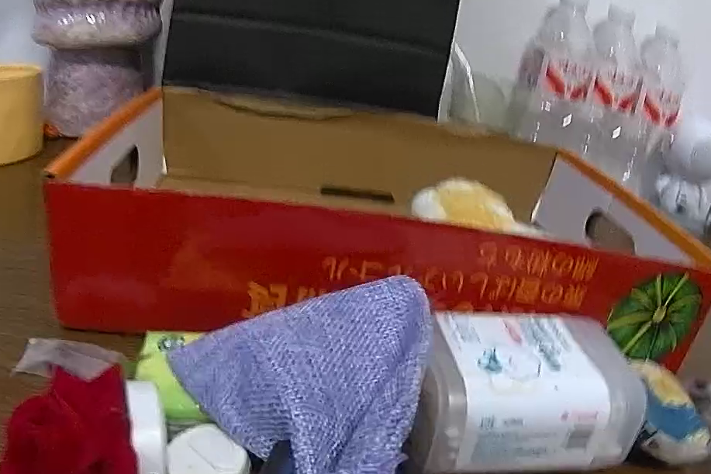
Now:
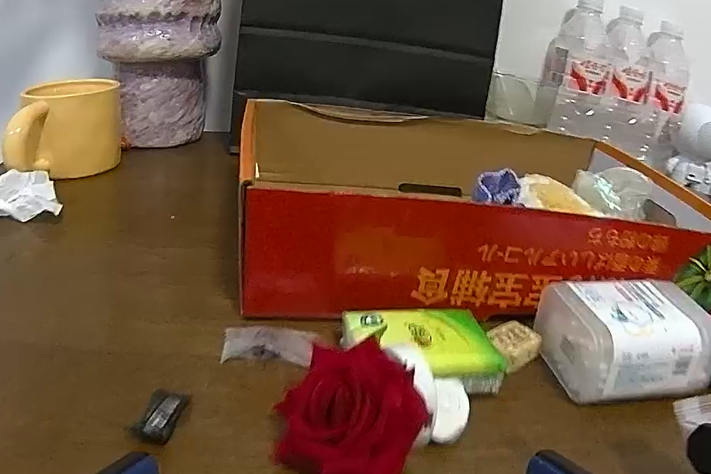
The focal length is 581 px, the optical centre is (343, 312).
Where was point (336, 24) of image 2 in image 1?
[274, 11]
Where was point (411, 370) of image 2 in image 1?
[130, 413]
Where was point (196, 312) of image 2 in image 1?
[18, 317]
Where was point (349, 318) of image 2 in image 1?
[149, 339]
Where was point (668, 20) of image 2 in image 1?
[665, 24]
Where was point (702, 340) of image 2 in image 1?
[614, 404]
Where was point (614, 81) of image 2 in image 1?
[596, 87]
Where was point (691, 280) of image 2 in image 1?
[633, 318]
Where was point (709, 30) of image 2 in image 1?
out of view
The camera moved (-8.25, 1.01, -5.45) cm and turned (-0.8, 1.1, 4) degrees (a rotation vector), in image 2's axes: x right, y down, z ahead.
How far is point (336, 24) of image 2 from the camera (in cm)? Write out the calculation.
Match in image 1: (274, 11)
Lens distortion: too large to triangulate
Depth ≈ 51.1 cm
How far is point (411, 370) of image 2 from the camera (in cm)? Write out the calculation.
Match in image 1: (130, 413)
Lens distortion: too large to triangulate
Depth ≈ 20.2 cm
